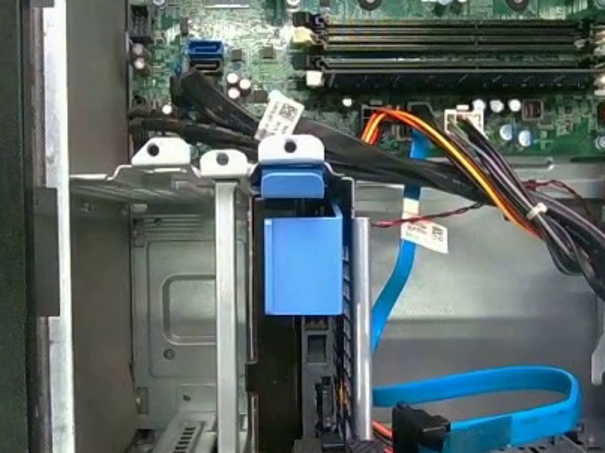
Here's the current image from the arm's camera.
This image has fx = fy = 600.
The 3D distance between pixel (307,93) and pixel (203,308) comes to 12.3 centimetres.
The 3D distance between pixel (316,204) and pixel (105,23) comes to 14.9 centimetres.
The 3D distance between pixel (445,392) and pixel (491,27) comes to 19.0 centimetres.
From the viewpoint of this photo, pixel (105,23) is 25.7 centimetres away.
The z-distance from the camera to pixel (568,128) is 30.8 centimetres.
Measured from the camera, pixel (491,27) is 30.0 centimetres away.
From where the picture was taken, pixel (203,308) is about 31.3 centimetres away.
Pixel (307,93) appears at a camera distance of 30.1 centimetres.
